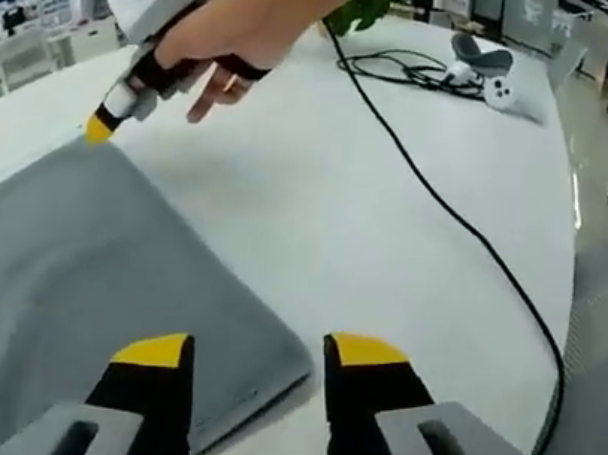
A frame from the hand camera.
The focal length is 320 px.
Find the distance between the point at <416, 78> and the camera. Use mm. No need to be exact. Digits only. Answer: 525
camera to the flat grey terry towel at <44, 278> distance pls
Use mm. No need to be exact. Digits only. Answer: 182
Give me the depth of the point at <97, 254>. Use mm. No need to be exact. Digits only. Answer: 207
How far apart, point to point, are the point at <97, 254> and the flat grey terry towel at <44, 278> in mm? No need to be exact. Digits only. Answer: 52
